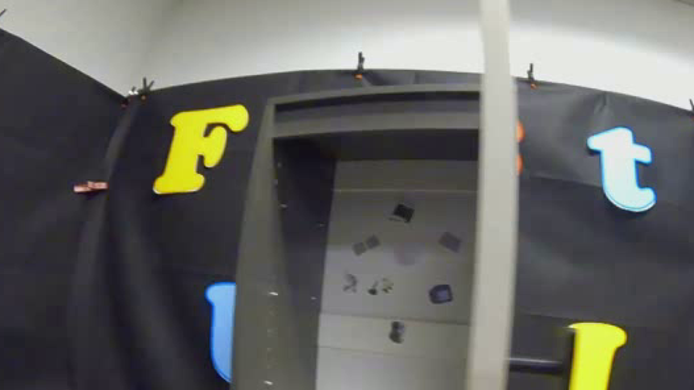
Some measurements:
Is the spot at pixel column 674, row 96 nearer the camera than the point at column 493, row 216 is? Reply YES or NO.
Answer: NO
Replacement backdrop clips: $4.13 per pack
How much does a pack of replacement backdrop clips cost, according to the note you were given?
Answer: $4.13 per pack
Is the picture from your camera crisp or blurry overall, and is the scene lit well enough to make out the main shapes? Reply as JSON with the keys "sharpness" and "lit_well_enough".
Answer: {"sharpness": "somewhat blurry", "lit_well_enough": true}
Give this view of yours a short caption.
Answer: A grey open frame stands in front of a black backdrop decorated with large colourful letters.
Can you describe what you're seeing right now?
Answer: I see a dark grey, open cabinet-like frame with a pale panel inside that has several small dark objects or marks on it. Behind it, black sheeting covers the lower part of a light wall, with big yellow and blue letter shapes on it. A pale vertical post or edge crosses the view in front.
